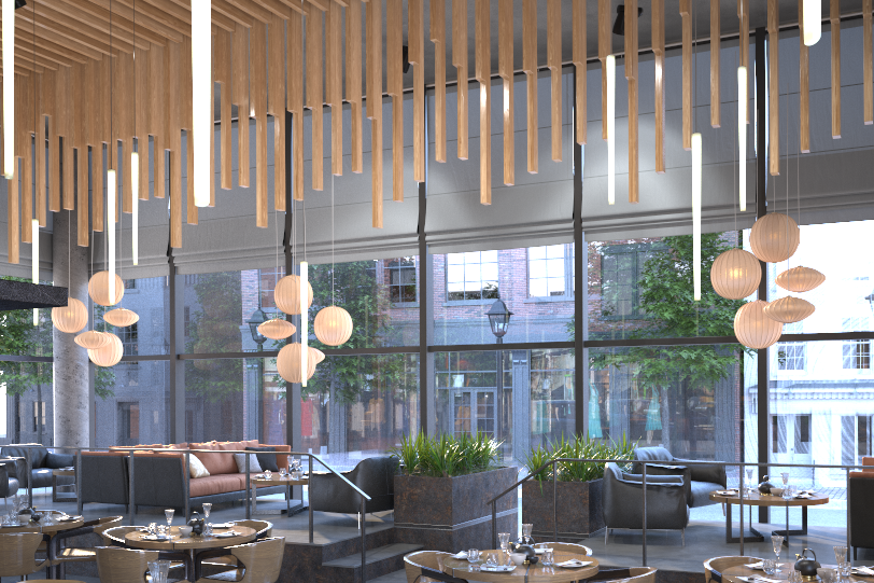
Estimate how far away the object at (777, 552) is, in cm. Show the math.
Opposite edges: (783, 536), (776, 570)
Physical span ≈ 22.6 cm
Span in the image = √((783 − 776)² + (570 − 536)²) = 35 px
Focal length ≈ 950 px
Depth = focal length × physical span ÷ span in the image = 950 × 22.6 ÷ 35 = 613.4 cm
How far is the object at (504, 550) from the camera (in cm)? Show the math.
Opposite edges: (503, 532), (503, 565)
Physical span ≈ 22.3 cm
Span in the image = 565 − 532 = 33 px
Depth = focal length × physical span ÷ span in the image = 950 × 22.3 ÷ 33 = 642.0 cm
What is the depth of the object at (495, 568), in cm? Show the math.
Opposite edges: (469, 567), (515, 569)
Physical span ≈ 31.1 cm
Span in the image = √((515 − 469)² + (569 − 567)²) = 46 px
Depth = focal length × physical span ÷ span in the image = 950 × 31.1 ÷ 46 = 642.3 cm
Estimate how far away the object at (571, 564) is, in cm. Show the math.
Opposite edges: (556, 566), (593, 560)
Physical span ≈ 25.8 cm
Span in the image = √((593 − 556)² + (566 − 560)²) = 37 px
Depth = focal length × physical span ÷ span in the image = 950 × 25.8 ÷ 37 = 662.4 cm
